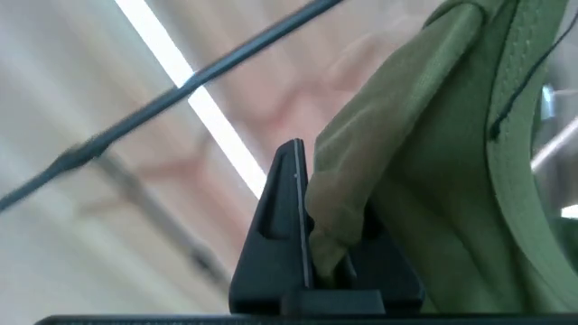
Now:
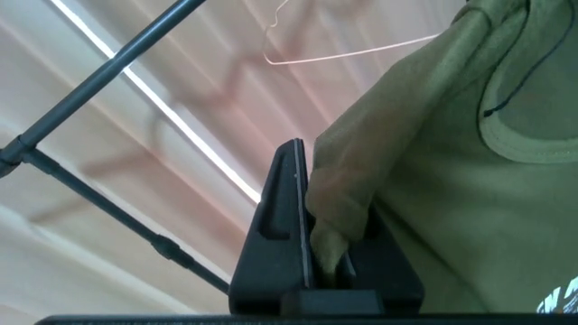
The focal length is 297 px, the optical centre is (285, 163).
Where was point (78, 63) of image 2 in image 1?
[148, 74]
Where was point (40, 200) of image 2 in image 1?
[87, 195]
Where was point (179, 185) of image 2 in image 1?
[215, 198]
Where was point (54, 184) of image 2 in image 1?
[103, 182]
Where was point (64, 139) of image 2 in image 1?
[122, 142]
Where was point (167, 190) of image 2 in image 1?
[204, 201]
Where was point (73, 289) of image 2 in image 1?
[98, 283]
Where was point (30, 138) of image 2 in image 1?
[102, 142]
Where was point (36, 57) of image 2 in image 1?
[113, 64]
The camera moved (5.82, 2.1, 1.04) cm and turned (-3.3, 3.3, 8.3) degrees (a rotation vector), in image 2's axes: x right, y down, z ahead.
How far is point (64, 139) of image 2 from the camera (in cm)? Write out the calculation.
Match in image 1: (122, 142)
Lens distortion: small
With the camera's turn undone = (122, 142) rotated by (3.3, -3.3, -8.3) degrees = (96, 150)
Parallax in x = 96 - 64 = 32 px
Pixels from centre = 96 - 285 = -189 px
Depth = (focal length * move right - pixels from centre * move ahead) / parallax = (297 * 5.82 - (-189) * 1.04) / 32 = (1728.54 - (-196.56)) / 32 = 1925.1 / 32 = 60.2 cm
